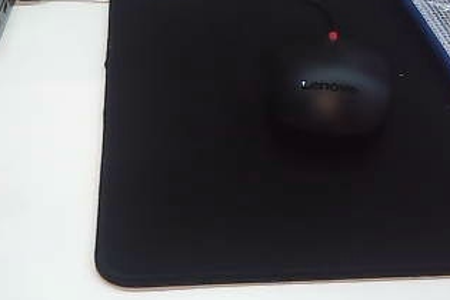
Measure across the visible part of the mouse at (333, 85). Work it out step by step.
True size: about 5.7 cm
Opposite edges: (274, 77), (389, 94)
Size in the image = sqrt((389 - 274)^2 + (94 - 77)^2) = 116 px
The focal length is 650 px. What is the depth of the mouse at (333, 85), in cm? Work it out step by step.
Depth = focal length * true size / size in the image = 650 * 5.7 / 116 = 31.9 cm
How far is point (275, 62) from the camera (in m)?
0.352
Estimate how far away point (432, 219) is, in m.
0.282
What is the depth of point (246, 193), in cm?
29.8
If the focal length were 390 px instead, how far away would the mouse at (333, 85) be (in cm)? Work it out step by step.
Depth = focal length * true size / size in the image = 390 * 5.7 / 116 = 19.2 cm
